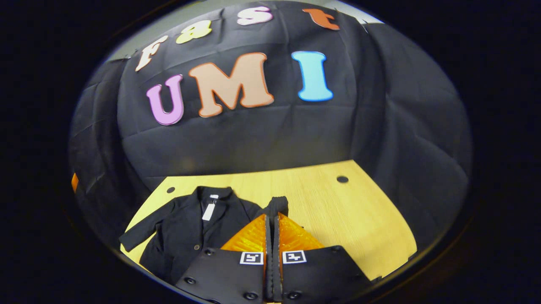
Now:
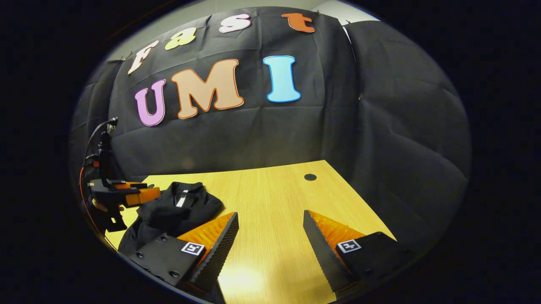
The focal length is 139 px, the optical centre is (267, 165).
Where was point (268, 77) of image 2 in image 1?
[298, 73]
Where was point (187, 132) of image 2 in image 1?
[210, 131]
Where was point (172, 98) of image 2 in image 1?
[192, 94]
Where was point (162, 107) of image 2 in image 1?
[179, 104]
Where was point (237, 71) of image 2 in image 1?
[265, 66]
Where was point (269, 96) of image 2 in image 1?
[300, 94]
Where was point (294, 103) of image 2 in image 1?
[326, 102]
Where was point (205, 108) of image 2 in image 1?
[231, 105]
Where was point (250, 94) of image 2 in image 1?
[279, 91]
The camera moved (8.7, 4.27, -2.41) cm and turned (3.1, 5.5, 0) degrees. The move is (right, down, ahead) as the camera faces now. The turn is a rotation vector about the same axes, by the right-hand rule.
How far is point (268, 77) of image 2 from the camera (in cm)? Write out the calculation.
Same point in image 1: (298, 73)
Lens distortion: too large to triangulate
Estimated depth ≈ 54.6 cm
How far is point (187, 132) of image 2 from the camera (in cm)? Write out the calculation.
Same point in image 1: (210, 131)
Lens distortion: too large to triangulate
Estimated depth ≈ 65.2 cm
